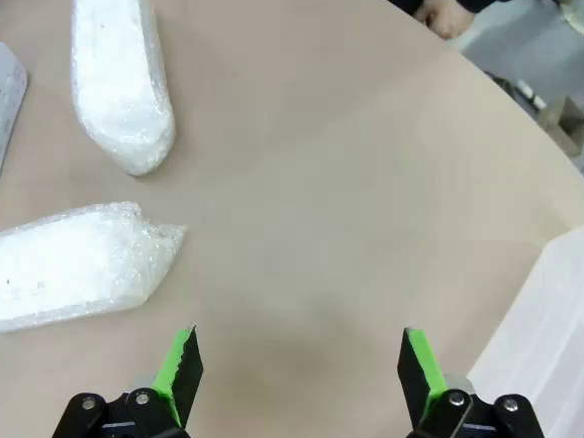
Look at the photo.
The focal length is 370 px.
What's the distance from my viewpoint to the point at (x=257, y=94) (centimeters)?
Answer:
27.9
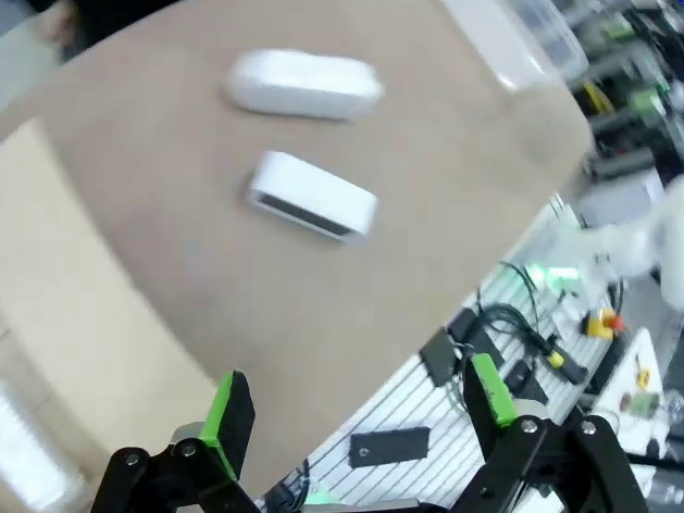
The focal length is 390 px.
What's the distance from my viewpoint to the point at (x=67, y=234) (centimeters)?
Answer:
28.4
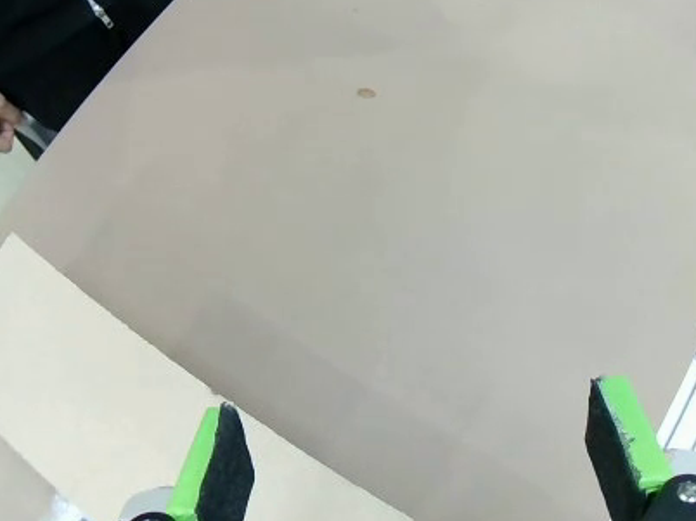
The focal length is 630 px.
What's the distance from my viewpoint to the point at (x=451, y=431) (centimeters)?
Answer:
45.7
